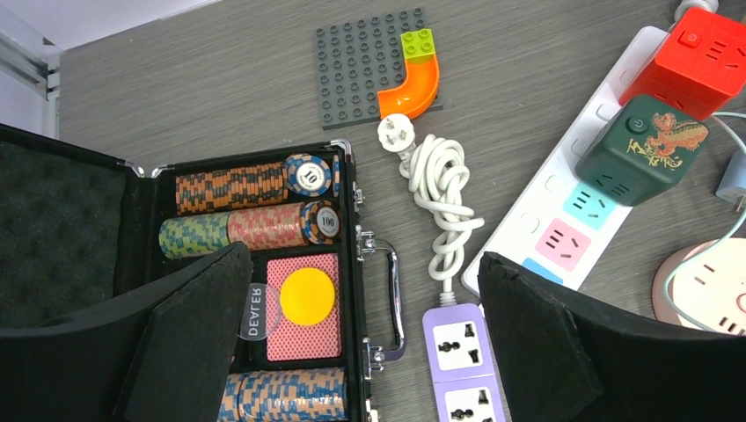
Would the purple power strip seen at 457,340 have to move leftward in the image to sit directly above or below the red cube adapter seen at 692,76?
no

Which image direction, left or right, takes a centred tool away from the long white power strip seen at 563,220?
left

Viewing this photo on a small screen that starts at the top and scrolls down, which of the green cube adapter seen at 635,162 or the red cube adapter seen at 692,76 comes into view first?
the red cube adapter

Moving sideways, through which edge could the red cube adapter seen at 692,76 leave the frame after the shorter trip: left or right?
right

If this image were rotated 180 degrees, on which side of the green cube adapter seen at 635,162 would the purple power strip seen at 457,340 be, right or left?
right

